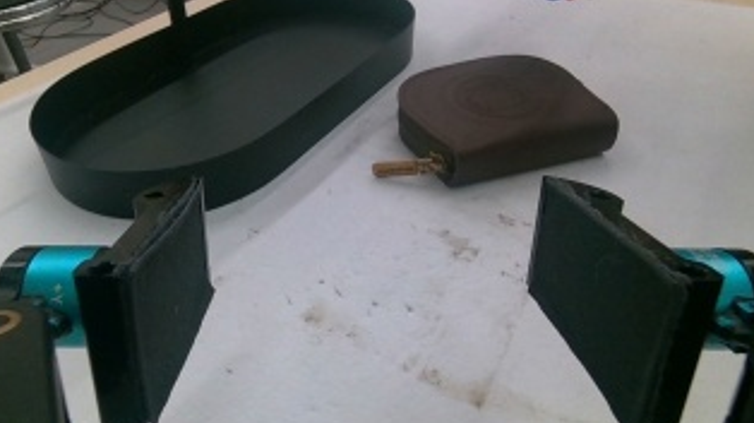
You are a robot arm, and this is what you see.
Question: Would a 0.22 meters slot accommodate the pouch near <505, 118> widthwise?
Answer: yes

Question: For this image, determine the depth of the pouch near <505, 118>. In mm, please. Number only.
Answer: 275

